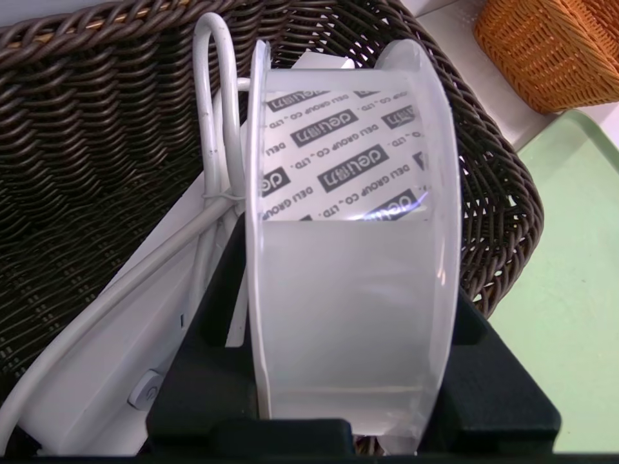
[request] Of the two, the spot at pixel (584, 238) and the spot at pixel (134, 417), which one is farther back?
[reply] spot at pixel (584, 238)
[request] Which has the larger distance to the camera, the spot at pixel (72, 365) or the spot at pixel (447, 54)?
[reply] spot at pixel (447, 54)
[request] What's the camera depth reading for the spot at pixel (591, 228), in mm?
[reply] 416
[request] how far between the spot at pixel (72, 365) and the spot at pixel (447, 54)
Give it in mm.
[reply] 425
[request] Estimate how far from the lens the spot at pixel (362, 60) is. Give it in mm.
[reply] 259
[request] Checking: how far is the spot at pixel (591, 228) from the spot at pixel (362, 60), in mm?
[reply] 305
